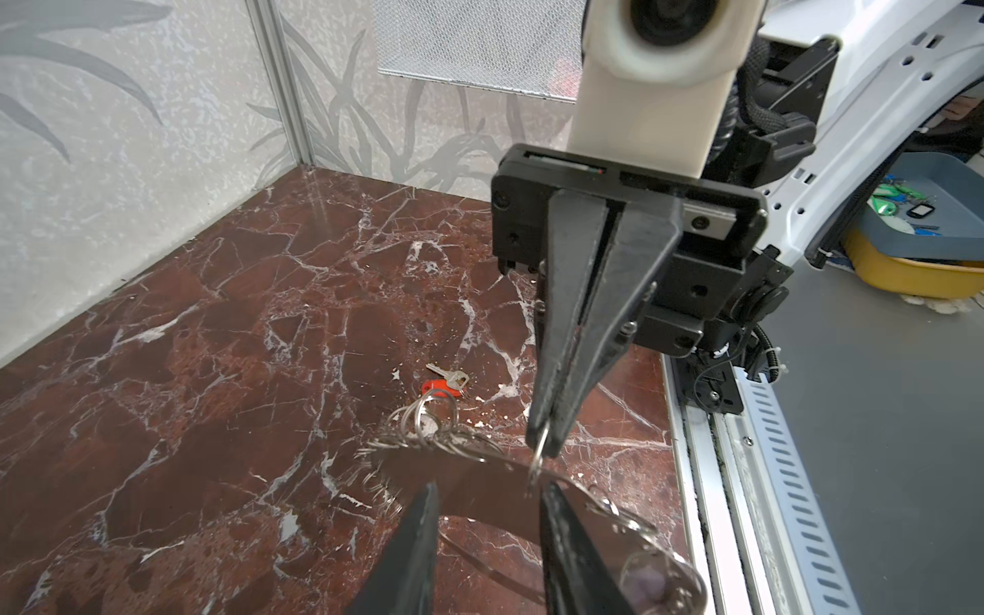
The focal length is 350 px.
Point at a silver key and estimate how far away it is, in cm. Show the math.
Pixel: (456, 376)
Edges: (433, 364), (465, 385)
Size in pixels = √((465 - 433)² + (385 - 364)²) = 38 px
Actual size ≈ 4.5 cm
Distance = focal length × actual size / size in pixels = 350 × 4.5 / 38 = 41.4 cm
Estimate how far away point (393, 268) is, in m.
0.523
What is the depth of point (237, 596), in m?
0.257
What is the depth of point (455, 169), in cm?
73.0
